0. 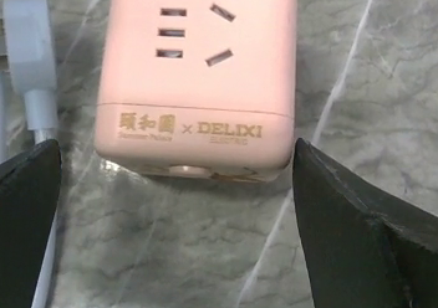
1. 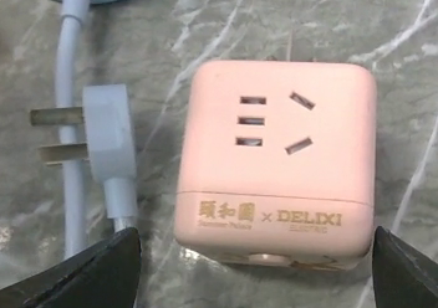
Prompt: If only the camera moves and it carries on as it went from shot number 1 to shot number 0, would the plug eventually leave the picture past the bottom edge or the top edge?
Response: The top edge.

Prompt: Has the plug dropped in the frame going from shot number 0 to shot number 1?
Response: Yes.

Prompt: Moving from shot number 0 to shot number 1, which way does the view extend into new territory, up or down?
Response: Up.

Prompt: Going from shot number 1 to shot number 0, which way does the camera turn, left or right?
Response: Right.

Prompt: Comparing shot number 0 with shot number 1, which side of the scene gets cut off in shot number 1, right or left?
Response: Right.

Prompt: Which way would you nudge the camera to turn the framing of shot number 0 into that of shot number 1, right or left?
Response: Left.

